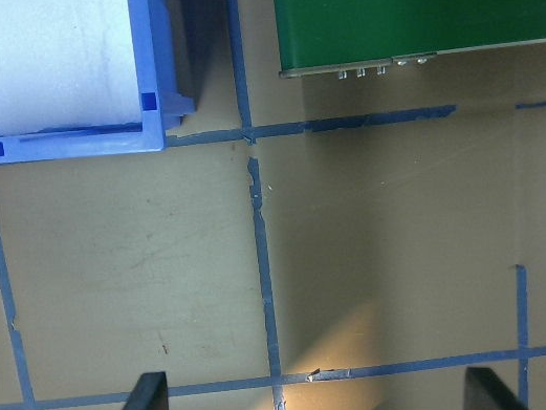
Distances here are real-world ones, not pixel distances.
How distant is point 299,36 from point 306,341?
0.915ft

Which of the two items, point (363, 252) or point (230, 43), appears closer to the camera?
point (230, 43)

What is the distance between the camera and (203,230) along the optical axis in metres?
0.45

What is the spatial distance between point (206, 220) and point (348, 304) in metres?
0.15

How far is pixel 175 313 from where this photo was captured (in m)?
0.46

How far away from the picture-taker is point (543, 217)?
0.45m

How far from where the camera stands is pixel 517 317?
1.527ft

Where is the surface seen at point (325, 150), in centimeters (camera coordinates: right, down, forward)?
(4.7, -4.9, 43.5)

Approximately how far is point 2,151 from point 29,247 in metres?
0.18

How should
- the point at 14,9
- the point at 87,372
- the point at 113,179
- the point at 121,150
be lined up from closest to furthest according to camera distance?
the point at 121,150 < the point at 14,9 < the point at 113,179 < the point at 87,372

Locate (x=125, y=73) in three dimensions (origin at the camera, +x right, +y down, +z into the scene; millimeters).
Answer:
(-118, -105, 389)

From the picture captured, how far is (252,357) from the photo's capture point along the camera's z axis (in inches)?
18.46

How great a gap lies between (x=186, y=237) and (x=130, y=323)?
0.10 m

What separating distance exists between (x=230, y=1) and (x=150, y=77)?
0.16m

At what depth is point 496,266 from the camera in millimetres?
457

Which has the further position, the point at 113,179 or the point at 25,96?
the point at 113,179

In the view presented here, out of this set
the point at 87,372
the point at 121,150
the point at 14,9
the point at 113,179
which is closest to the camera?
the point at 121,150

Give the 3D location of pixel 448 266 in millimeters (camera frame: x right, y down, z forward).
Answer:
(164, 58, 456)

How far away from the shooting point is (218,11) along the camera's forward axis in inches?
16.21

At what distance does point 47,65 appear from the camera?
1.275 feet

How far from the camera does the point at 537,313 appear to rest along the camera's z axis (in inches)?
18.32

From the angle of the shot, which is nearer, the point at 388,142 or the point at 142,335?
the point at 388,142

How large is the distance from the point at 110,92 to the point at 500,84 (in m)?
0.33
